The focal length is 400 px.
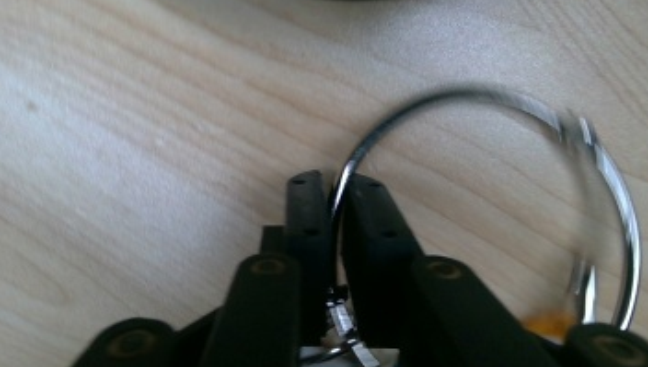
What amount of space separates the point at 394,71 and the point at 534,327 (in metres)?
0.09

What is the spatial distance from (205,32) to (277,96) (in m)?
0.02

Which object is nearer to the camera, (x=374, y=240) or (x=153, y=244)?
(x=374, y=240)

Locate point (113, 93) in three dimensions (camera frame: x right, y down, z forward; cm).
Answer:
(-5.3, -2.3, 9.7)

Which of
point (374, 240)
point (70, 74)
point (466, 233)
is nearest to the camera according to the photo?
point (374, 240)

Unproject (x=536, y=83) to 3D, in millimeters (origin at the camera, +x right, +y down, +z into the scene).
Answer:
(57, -27, 112)

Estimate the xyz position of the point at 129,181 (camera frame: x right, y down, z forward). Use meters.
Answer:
(-0.051, 0.000, 0.102)

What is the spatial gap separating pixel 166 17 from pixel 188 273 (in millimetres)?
67

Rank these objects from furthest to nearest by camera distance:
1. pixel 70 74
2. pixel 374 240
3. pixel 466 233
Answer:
pixel 466 233, pixel 70 74, pixel 374 240

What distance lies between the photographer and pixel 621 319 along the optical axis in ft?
0.43

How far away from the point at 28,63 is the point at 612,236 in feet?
0.56

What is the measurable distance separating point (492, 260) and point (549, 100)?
0.05m

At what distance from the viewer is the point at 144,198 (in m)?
0.10

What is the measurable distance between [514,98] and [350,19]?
0.05m

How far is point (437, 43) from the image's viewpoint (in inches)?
4.18

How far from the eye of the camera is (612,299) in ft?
0.43

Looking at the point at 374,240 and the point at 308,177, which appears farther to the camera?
the point at 308,177

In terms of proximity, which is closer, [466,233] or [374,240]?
[374,240]

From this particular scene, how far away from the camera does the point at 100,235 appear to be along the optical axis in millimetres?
104

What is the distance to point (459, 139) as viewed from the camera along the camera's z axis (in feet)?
0.37

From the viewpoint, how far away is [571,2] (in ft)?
0.36

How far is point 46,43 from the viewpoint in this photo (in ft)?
0.30

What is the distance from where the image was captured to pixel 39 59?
0.09 m
